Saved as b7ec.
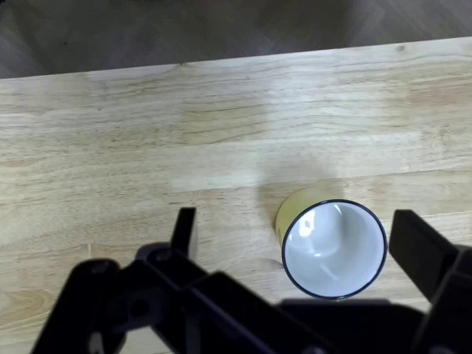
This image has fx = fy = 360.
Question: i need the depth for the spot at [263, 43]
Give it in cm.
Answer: Roughly 103.6 cm

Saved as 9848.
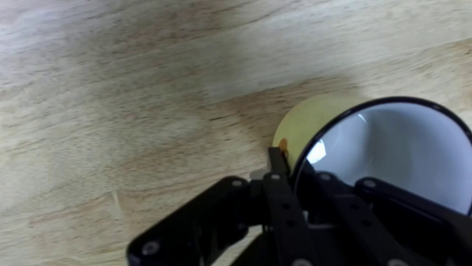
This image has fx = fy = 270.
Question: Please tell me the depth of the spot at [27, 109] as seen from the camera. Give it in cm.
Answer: Roughly 22.0 cm

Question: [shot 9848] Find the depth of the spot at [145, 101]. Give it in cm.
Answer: Roughly 21.5 cm

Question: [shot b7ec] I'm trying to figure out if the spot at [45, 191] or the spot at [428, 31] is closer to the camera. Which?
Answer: The spot at [45, 191]

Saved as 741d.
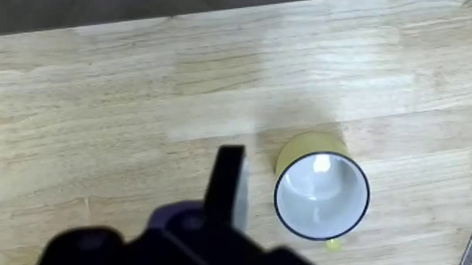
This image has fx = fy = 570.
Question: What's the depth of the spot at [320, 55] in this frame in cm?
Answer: Roughly 61.0 cm

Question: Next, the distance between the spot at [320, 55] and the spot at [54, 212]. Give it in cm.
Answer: Roughly 34.4 cm

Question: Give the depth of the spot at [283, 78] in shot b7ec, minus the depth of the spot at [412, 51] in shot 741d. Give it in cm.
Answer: -22.2 cm

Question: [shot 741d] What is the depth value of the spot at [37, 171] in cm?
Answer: Roughly 65.9 cm

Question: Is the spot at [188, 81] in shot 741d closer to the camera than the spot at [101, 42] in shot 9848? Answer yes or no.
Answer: No

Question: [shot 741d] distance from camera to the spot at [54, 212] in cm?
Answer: Roughly 67.4 cm

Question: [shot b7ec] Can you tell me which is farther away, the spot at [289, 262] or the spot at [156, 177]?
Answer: The spot at [156, 177]

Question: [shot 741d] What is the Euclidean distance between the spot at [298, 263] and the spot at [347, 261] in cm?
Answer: Roughly 61.8 cm

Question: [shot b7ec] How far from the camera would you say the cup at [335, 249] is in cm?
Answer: Roughly 40.9 cm

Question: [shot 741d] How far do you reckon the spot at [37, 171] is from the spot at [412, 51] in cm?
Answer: Roughly 43.0 cm

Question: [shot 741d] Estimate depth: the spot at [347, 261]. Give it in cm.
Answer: Roughly 68.7 cm

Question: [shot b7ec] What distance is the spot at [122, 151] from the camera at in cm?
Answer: Roughly 39.3 cm

